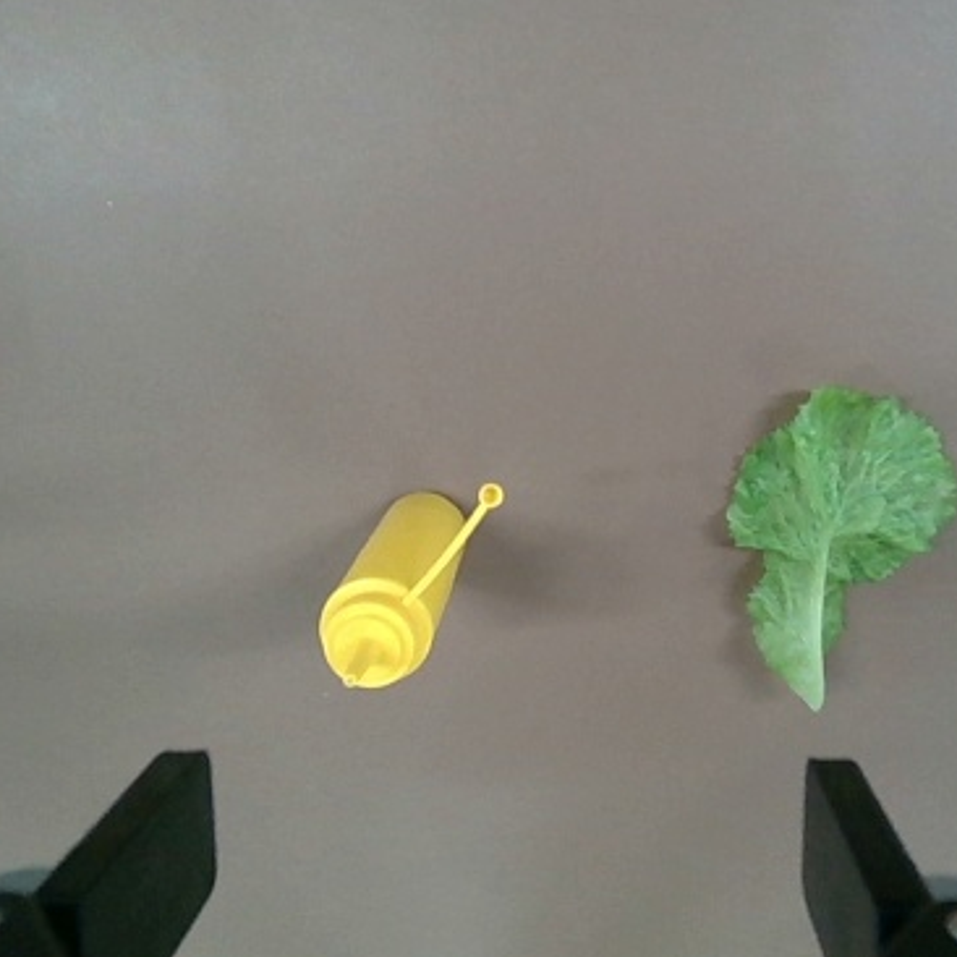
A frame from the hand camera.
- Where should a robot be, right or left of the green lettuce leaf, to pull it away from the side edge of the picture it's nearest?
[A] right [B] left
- [B]
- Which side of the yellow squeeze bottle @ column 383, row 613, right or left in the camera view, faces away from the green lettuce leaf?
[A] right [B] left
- [B]
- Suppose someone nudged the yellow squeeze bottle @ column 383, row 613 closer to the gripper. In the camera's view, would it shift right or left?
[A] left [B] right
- [B]
